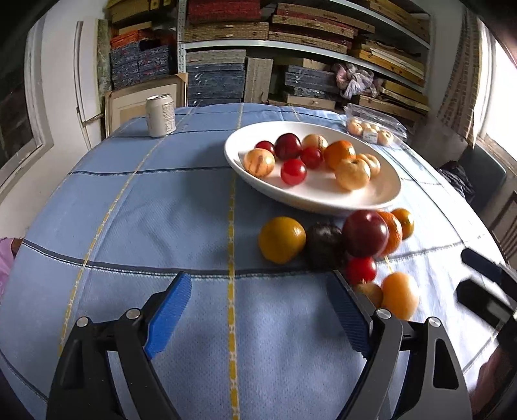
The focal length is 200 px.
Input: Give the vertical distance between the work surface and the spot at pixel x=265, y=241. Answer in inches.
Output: Roughly 0.9 inches.
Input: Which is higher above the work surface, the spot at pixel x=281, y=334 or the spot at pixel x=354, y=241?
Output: The spot at pixel x=354, y=241.
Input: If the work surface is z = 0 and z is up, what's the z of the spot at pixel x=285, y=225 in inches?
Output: Roughly 1.4 inches.
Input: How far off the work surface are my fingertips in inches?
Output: Roughly 1.1 inches.
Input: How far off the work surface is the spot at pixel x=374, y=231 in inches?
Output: Roughly 2.0 inches.
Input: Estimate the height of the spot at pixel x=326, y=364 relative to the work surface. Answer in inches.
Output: Roughly 0.0 inches.
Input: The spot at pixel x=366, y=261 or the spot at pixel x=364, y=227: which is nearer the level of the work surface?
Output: The spot at pixel x=366, y=261.
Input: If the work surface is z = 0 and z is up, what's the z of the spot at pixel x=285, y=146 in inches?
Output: Roughly 1.3 inches.
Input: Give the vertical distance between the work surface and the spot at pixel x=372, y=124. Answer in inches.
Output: Roughly 1.4 inches.
